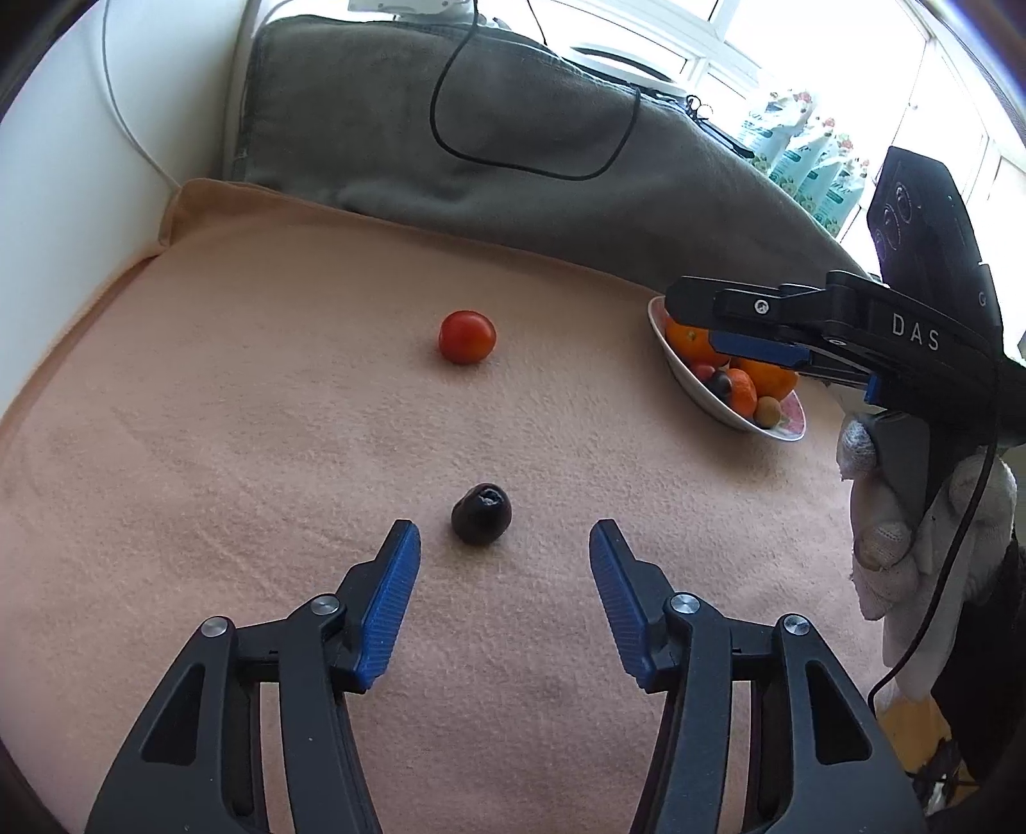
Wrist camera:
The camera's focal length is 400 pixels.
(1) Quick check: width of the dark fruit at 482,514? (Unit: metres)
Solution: 0.025 m
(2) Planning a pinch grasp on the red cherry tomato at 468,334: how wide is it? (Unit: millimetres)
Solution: 33 mm
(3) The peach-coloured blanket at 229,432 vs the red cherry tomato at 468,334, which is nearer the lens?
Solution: the peach-coloured blanket
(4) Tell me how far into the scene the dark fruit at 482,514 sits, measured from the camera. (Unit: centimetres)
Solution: 14.4 cm
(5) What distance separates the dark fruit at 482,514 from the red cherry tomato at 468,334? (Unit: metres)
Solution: 0.110 m
